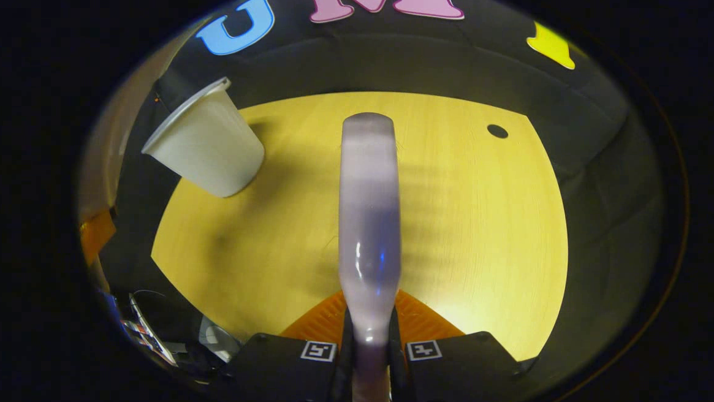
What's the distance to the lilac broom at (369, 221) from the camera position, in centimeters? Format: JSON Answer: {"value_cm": 9.3}
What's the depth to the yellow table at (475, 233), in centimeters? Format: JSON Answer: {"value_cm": 15.4}
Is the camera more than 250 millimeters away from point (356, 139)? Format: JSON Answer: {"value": false}
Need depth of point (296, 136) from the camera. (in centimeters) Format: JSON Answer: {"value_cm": 25.4}
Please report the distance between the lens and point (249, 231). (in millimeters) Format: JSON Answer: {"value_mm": 197}
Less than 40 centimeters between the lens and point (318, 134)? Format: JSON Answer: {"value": true}
